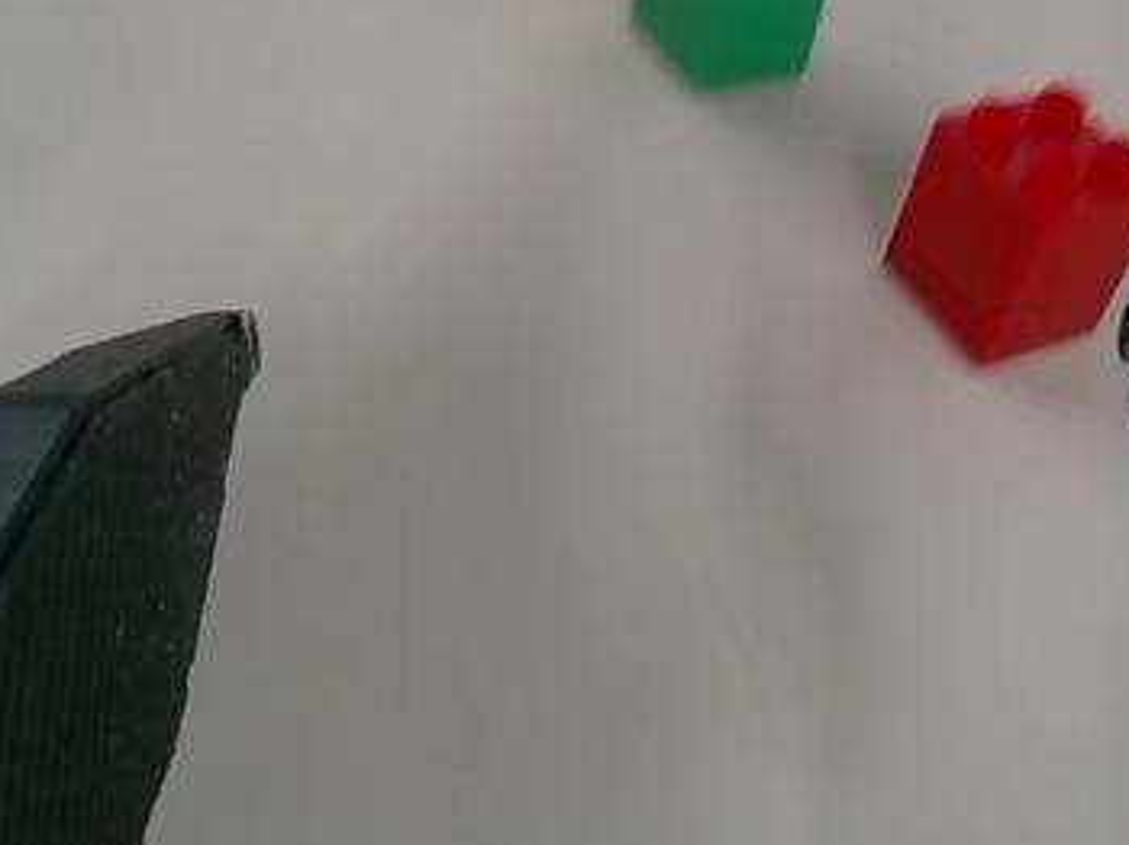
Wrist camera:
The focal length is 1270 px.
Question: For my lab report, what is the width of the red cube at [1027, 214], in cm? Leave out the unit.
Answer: 4.0

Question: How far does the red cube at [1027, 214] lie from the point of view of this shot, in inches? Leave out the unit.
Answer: 8.2

